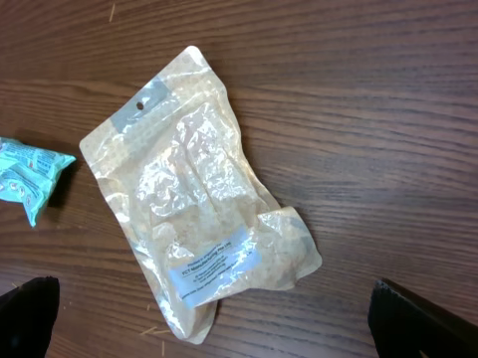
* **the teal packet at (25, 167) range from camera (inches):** 14.0
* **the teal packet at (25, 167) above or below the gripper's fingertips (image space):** above
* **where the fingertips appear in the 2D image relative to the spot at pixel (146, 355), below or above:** above
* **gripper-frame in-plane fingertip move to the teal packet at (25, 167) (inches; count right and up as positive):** [-8.2, -2.6]
